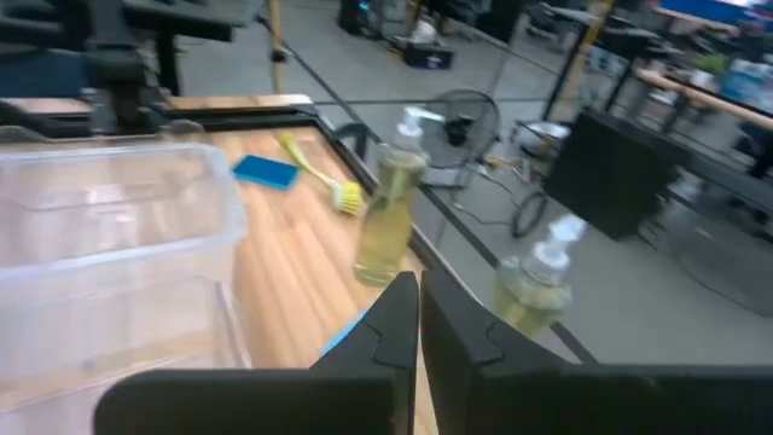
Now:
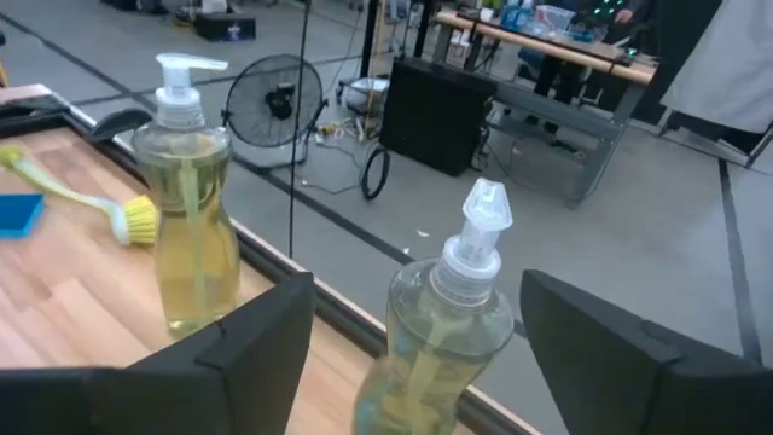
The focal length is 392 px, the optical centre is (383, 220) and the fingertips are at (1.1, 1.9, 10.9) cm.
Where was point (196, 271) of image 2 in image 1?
[382, 239]
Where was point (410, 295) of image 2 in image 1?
[512, 272]
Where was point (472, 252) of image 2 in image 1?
[552, 252]
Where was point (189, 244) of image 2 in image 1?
[384, 221]
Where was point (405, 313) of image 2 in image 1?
[507, 279]
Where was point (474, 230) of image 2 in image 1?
[555, 241]
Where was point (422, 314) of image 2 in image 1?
[518, 282]
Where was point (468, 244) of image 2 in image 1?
[551, 247]
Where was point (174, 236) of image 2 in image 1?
[379, 211]
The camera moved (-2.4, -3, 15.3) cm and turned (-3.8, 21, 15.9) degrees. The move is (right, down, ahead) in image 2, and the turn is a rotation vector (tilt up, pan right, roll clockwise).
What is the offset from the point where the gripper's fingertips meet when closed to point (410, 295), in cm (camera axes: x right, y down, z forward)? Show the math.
Same point in image 1: (512, 272)
Lens distortion: small
With the camera's turn undone = (512, 272) rotated by (3.8, -21, -15.9) degrees = (371, 228)
Disparity in y = 228 − 295 = -67 px
Pixels from centre = 228 − 220 = 8 px
Depth = (focal length × move down − pixels from centre × move ahead) / disparity = (392 × (-3) − 8 × 15.3) / (-67) = (-1176 − 122.4) / (-67) = -1298.4 / (-67) = 19.4 cm
Right of the camera = (x − centre x) × depth / focal length = (410 − 383) × 19.4 / 392 = 1.3 cm
Down from the camera = (y − centre y) × depth / focal length = (295 − 220) × 19.4 / 392 = 3.7 cm
Offset = (right, down, depth) − fingertips = (1.3, 3.7, 19.4) − (1.1, 1.9, 10.9) = (0.2, 1.8, 8.5) cm
Between the fingers? no
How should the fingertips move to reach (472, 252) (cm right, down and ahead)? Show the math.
Same point in image 1: (552, 252)
Lens distortion: small
With the camera's turn undone = (552, 252) rotated by (3.8, -21, -15.9) degrees = (399, 200)
Disparity in x = 399 − 472 = -73 px
Pixels from centre = 399 − 383 = 16 px
Depth = (focal length × move right − pixels from centre × move ahead) / disparity = (392 × (-2.4) − 16 × 15.3) / (-73) = (-940.8 − 244.8) / (-73) = -1185.6 / (-73) = 16.2 cm
Right of the camera = (x − centre x) × depth / focal length = (472 − 383) × 16.2 / 392 = 3.7 cm
Down from the camera = (y − centre y) × depth / focal length = (252 − 220) × 16.2 / 392 = 1.3 cm
Offset = (right, down, depth) − fingertips = (3.7, 1.3, 16.2) − (1.1, 1.9, 10.9) = (2.6, -0.6, 5.3) cm
Between the fingers? no
